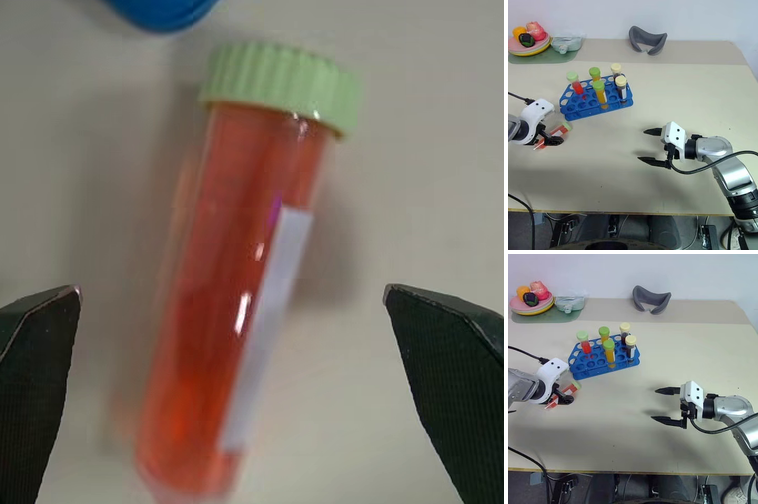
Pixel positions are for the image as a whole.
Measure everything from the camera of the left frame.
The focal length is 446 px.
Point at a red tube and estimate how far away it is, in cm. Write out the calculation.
Position in the image: (232, 316)
Edges: (200, 499), (290, 45)
Apparent size = sqrt((290 - 200)**2 + (499 - 45)**2) = 463 px
True size ~ 11.0 cm
Distance from the camera = focal length * true size / apparent size = 446 * 11.0 / 463 = 10.6 cm
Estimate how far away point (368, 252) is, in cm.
11.6
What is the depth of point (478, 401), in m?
0.070
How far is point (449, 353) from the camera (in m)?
0.078
